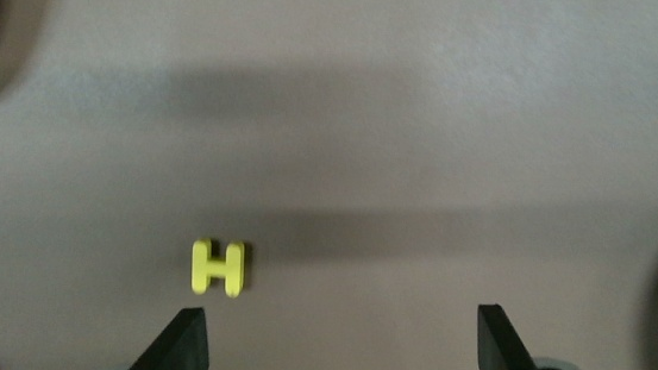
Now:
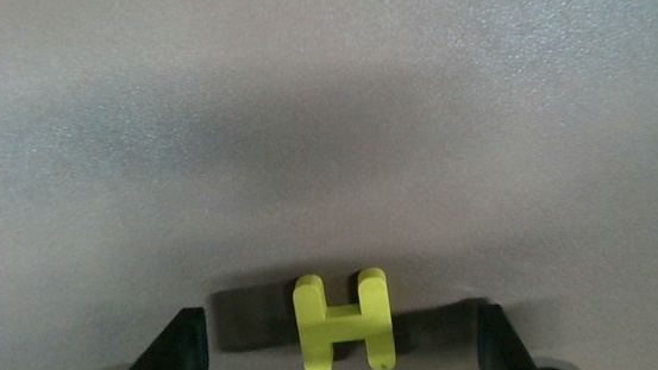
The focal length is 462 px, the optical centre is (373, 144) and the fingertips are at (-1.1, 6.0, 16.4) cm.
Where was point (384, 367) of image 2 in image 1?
[233, 293]
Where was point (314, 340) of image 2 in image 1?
[199, 273]
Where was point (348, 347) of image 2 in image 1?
[217, 281]
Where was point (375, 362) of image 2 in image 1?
[228, 289]
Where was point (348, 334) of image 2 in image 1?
[217, 273]
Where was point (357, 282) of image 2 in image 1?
[227, 247]
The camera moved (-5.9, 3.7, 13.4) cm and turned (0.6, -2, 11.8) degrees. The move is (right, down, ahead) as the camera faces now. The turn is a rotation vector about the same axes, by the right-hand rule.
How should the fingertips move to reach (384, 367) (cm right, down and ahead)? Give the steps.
Same point in image 1: (233, 293)
Lens distortion: small
With the camera's turn undone = (233, 293) rotated by (-0.6, 2, -11.8) degrees = (283, 321)
Shift in x = 283 − 384 = -101 px
Pixels from centre = 283 − 373 = -90 px
Depth = (focal length × move right − pixels from centre × move ahead) ÷ shift = (462 × (-5.9) − (-90) × 13.4) ÷ (-101) = (-2725.8 − (-1206)) ÷ (-101) = -1519.8 ÷ (-101) = 15.0 cm
Right of the camera = (x − centre x) × depth ÷ focal length = (384 − 373) × 15.0 ÷ 462 = 0.4 cm
Down from the camera = (y − centre y) × depth ÷ focal length = (367 − 144) × 15.0 ÷ 462 = 7.2 cm
From the fingertips = (right, down, depth) − fingertips = (0.4, 7.2, 15.0) − (-1.1, 6.0, 16.4) = (1.5, 1.2, -1.4) cm
Between the fingers? maybe
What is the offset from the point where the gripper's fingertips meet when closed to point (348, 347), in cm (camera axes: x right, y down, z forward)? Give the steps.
Same point in image 1: (217, 281)
Lens distortion: small
With the camera's turn undone = (217, 281) rotated by (-0.6, 2, -11.8) degrees = (266, 312)
Shift in x = 266 − 348 = -82 px
Pixels from centre = 266 − 373 = -107 px
Depth = (focal length × move right − pixels from centre × move ahead) ÷ shift = (462 × (-5.9) − (-107) × 13.4) ÷ (-82) = (-2725.8 − (-1433.8)) ÷ (-82) = -1292 ÷ (-82) = 15.8 cm
Right of the camera = (x − centre x) × depth ÷ focal length = (348 − 373) × 15.8 ÷ 462 = -0.9 cm
Down from the camera = (y − centre y) × depth ÷ focal length = (347 − 144) × 15.8 ÷ 462 = 6.9 cm
From the fingertips = (right, down, depth) − fingertips = (-0.9, 6.9, 15.8) − (-1.1, 6.0, 16.4) = (0.2, 0.9, -0.6) cm
Between the fingers? maybe
